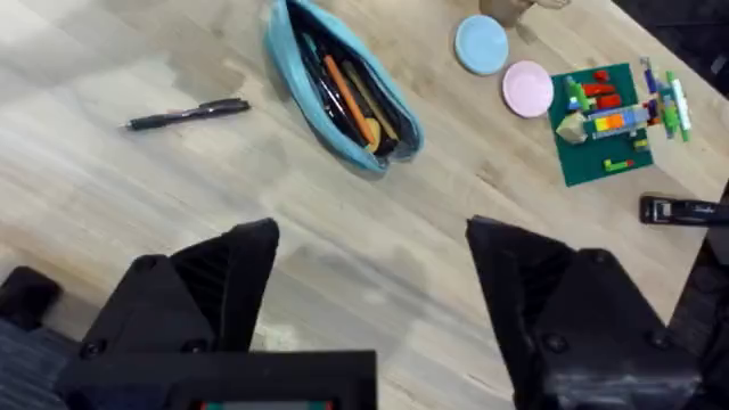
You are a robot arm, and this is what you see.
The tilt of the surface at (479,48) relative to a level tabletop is 3 deg.
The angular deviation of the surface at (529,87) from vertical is 86 deg.
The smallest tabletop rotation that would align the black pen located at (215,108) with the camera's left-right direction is 15 deg.
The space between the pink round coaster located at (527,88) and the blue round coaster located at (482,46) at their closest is 14 mm.
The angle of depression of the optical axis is 76 deg.
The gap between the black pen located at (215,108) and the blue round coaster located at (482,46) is 280 mm.
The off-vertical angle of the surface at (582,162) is 88 deg.
